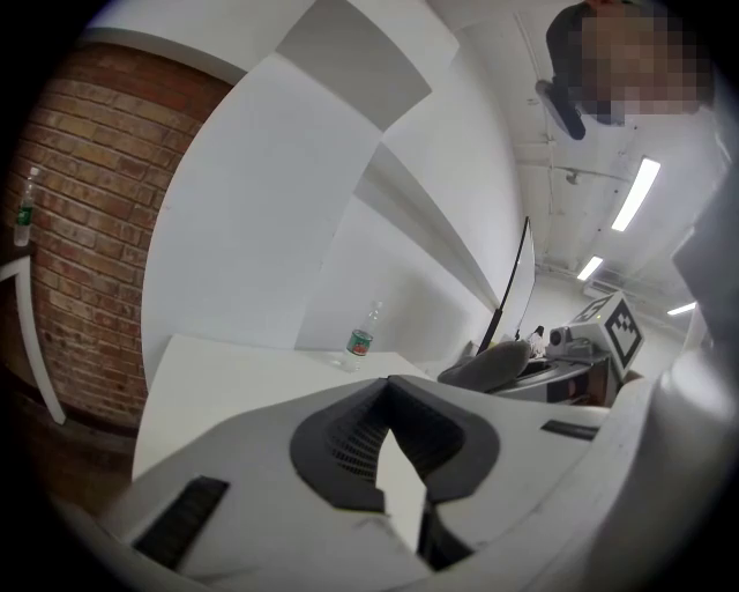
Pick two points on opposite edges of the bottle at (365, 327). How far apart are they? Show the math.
Actual size ~ 22.7 cm
Edges: (347, 371), (377, 300)
Size in pixels = sqrt((377 - 347)**2 + (371 - 300)**2) = 77 px
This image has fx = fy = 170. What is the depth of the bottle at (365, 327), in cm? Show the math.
Distance from the camera = focal length * actual size / size in pixels = 170 * 22.7 / 77 = 50.1 cm
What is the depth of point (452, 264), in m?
1.256
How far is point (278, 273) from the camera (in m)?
0.389
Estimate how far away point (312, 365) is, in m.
0.456
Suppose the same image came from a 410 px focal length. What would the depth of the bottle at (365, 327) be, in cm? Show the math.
Distance from the camera = focal length * actual size / size in pixels = 410 * 22.7 / 77 = 120.9 cm
